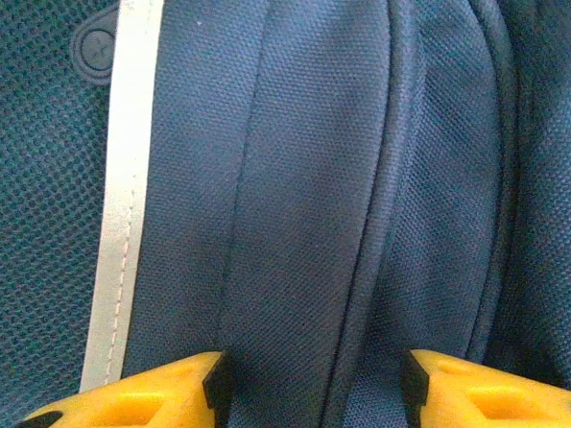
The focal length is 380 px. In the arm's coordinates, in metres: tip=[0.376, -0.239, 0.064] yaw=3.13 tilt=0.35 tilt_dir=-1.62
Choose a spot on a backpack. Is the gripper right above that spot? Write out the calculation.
Backpack: pixel (288, 192)
Where the gripper would land: (317, 367)
Offset right in the image ≈ -0.007 m
Offset up in the image ≈ 0.044 m
Image right, in the arm's axes = (cos(yaw), sin(yaw)) = (cos(3.13), sin(3.13)) = (-1.000, 0.012)
Image up, in the arm's axes = (-sin(yaw), cos(yaw)) = (-0.012, -1.000)
Move = offset right * image right + offset up * image up = -0.007 * (-1.000, 0.012) + 0.044 * (-0.012, -1.000) = (0.006, -0.044) m
Target = tip + move = (0.376, -0.239) + (0.006, -0.044) = (0.382, -0.283) m
Distance to move = sqrt(0.006^2 + (-0.044)^2) = 0.044 m
Lined up (within 0.02 m)? 0.044 >= 0.02, so no
